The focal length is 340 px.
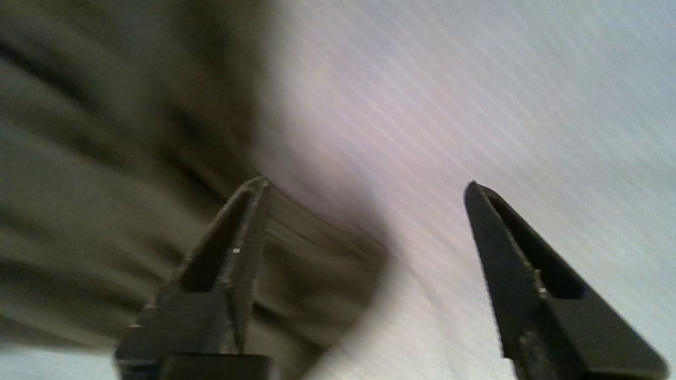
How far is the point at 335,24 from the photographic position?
176 mm

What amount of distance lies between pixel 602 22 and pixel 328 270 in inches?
7.88

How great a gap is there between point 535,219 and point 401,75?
0.118 metres

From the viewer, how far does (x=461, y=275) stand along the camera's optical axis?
212 millimetres

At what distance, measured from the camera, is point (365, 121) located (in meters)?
0.189

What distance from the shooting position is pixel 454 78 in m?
0.183

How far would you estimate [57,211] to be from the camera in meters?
0.190

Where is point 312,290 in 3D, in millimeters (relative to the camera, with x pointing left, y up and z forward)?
(17, -61, 210)

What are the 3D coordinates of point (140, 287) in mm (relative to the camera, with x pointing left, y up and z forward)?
(120, -58, 203)

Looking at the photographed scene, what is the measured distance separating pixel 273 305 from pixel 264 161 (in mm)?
90

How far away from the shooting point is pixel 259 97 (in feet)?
0.605

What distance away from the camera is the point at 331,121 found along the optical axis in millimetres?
189

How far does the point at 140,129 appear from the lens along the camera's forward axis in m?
0.185

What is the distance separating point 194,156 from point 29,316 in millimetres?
142

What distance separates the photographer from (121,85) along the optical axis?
180 mm

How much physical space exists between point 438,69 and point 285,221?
0.120m

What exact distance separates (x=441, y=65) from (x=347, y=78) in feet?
0.167

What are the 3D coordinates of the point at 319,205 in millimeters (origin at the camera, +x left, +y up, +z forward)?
(12, -8, 199)
